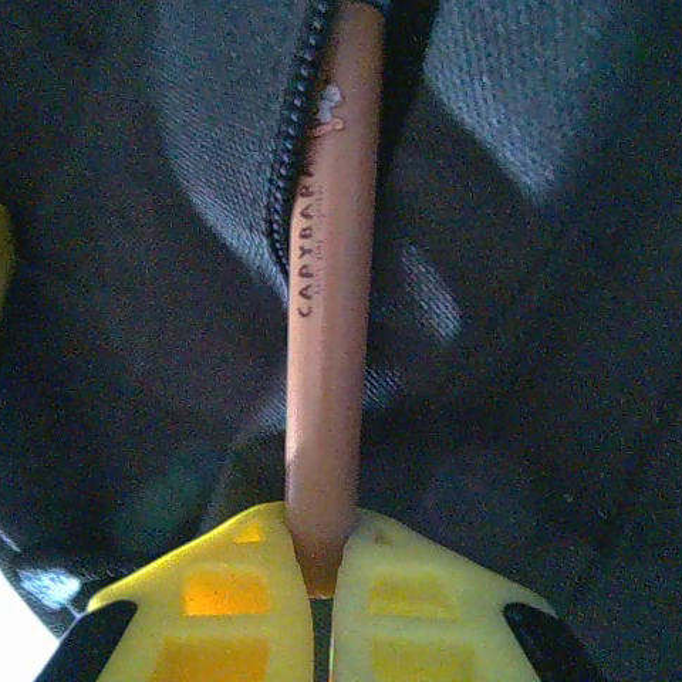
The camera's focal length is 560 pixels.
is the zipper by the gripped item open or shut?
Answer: open, at least partly
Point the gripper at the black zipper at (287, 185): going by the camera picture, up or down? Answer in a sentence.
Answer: Camera frame says up.
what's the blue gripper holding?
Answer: the gripper is actually yellow, holding a brown pen-like stick
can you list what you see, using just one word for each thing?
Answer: pen, zipper, fabric, gripper
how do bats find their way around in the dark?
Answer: many bats make high-pitched sounds and listen for the echoes.
